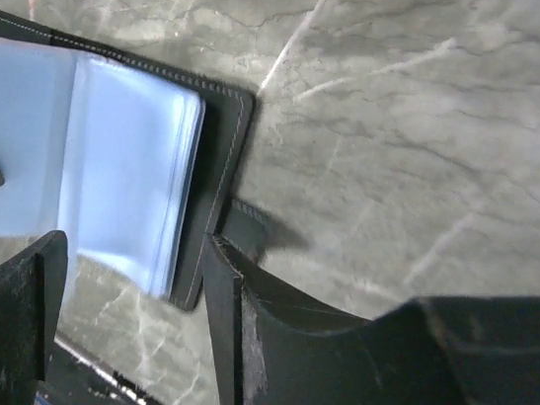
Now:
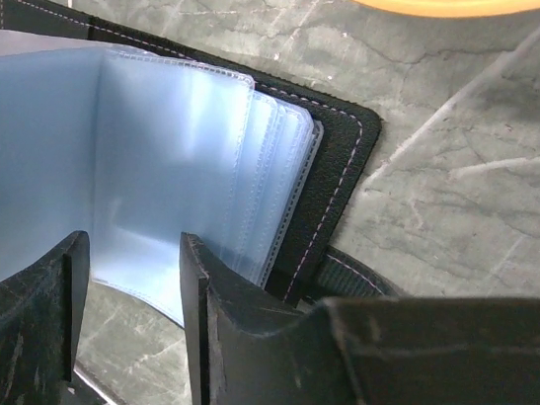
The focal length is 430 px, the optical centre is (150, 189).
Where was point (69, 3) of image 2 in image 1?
[31, 14]
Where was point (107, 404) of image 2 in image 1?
[78, 361]
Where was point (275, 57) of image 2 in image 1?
[176, 34]
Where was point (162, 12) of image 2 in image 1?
[98, 12]
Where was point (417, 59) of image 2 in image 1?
[261, 23]
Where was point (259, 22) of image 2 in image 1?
[162, 11]
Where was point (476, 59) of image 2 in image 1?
[294, 18]
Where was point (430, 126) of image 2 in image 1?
[276, 68]
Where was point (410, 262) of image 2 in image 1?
[279, 172]
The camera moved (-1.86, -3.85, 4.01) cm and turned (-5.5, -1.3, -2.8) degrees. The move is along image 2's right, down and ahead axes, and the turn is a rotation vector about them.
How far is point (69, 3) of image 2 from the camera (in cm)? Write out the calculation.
In image 1: (31, 14)
Lens distortion: small
With the camera's turn undone = (31, 14) rotated by (5.5, 1.3, 2.8) degrees = (46, -41)
Disparity in y = -41 - 3 = -44 px
Pixels from centre = -41 - 189 = -230 px
Depth = (focal length * move down - pixels from centre * move ahead) / disparity = (430 * (-3.85) - (-230) * 4.01) / (-44) = (-1655.5 - (-922.3)) / (-44) = -733.2 / (-44) = 16.7 cm
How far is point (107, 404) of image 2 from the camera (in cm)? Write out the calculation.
In image 1: (78, 361)
Lens distortion: small
With the camera's turn undone = (78, 361) rotated by (5.5, 1.3, 2.8) degrees = (83, 311)
Disparity in y = 311 - 404 = -93 px
Pixels from centre = 311 - 189 = 122 px
Depth = (focal length * move down - pixels from centre * move ahead) / disparity = (430 * (-3.85) - 122 * 4.01) / (-93) = (-1655.5 - 489.22) / (-93) = -2144.72 / (-93) = 23.1 cm
